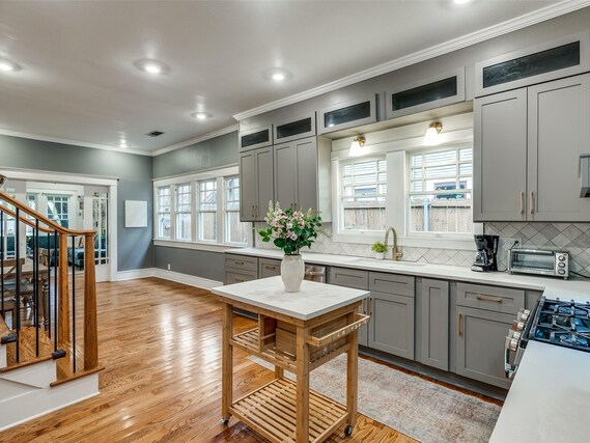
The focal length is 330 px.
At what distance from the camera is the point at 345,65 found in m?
3.34

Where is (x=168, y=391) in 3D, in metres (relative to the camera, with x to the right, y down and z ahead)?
(-1.00, 1.35, 2.66)

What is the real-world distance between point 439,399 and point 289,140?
314 centimetres

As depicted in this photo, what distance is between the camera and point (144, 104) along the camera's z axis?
4.54 meters

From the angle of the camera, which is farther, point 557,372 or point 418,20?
point 418,20

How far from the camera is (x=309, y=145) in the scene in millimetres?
3941

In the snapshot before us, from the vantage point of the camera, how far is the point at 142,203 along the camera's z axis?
752 centimetres

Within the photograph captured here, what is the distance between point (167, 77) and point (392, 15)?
8.00 feet

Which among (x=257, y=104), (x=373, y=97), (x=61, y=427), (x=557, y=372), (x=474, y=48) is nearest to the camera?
(x=557, y=372)

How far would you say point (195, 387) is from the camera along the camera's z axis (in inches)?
107

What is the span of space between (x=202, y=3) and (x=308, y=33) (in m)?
0.87

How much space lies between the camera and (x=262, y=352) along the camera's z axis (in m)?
1.97

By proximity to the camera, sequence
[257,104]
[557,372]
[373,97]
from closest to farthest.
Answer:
[557,372] → [373,97] → [257,104]

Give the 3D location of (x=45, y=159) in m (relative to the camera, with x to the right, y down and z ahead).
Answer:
(-4.61, -1.15, 6.26)

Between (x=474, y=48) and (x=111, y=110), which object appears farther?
(x=111, y=110)

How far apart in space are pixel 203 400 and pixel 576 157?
3226mm

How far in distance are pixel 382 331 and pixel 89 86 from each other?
166 inches

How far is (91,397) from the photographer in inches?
102

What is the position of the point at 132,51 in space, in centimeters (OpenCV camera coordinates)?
(-150, -157, 310)

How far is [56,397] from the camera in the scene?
2.46 m

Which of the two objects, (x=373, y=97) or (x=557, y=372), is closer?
(x=557, y=372)

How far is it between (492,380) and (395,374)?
755 millimetres

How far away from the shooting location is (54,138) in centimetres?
631
